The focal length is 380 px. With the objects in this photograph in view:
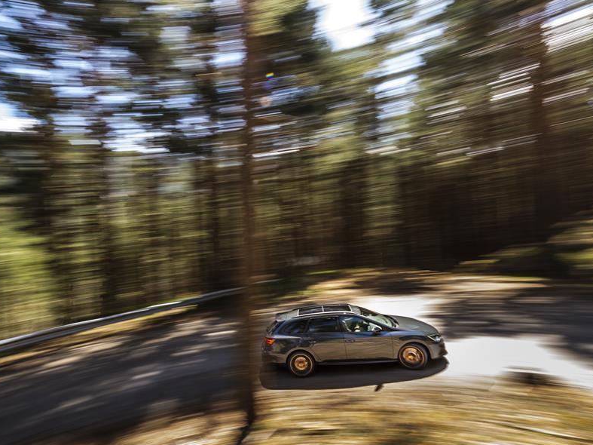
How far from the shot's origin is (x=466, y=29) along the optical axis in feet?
59.8

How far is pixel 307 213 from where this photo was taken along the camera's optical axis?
81.4 feet

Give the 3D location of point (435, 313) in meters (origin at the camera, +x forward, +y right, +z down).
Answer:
(12.01, 4.05, 2.78)

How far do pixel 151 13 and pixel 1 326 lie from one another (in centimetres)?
1205

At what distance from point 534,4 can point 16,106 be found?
64.1ft

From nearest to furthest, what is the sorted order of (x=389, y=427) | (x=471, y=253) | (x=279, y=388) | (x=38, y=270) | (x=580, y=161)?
(x=389, y=427)
(x=279, y=388)
(x=38, y=270)
(x=580, y=161)
(x=471, y=253)

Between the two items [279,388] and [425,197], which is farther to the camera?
[425,197]

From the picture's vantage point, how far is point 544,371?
7252mm

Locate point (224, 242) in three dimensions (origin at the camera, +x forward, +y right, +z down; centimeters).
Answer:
(1955, -389, 109)

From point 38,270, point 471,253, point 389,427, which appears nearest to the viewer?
point 389,427

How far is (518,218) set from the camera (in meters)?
19.7

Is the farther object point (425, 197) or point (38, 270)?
point (425, 197)

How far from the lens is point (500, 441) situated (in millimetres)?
4864

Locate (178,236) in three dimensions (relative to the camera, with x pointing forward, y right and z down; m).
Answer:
(18.42, -6.01, 0.73)

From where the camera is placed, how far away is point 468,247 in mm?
21916

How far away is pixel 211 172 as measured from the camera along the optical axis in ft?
58.6

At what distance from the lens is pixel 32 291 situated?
12.7 meters

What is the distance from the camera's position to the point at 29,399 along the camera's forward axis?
6.89m

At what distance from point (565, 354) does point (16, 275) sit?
15683 millimetres

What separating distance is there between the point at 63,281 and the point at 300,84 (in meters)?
12.9

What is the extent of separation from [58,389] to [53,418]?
1.52 meters

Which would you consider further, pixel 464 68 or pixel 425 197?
pixel 425 197

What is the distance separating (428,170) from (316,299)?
11318mm
